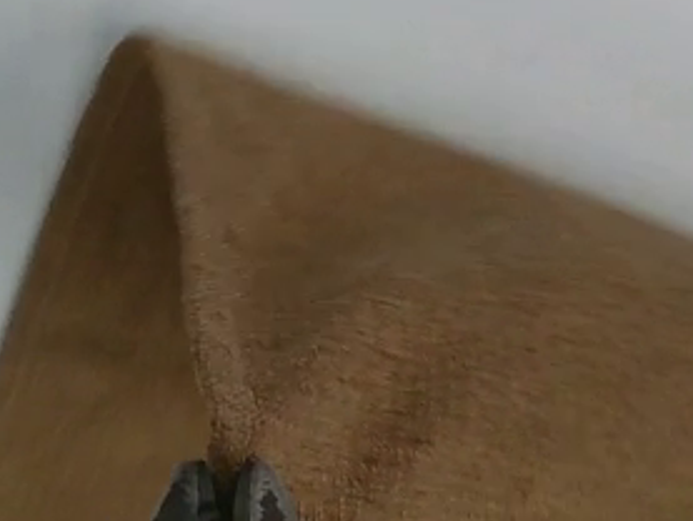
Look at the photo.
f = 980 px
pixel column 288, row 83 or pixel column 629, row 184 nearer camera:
Pixel column 288, row 83.
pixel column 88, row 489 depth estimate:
24.5 cm.
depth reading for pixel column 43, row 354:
24.0 cm.
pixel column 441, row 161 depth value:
29.1 cm.
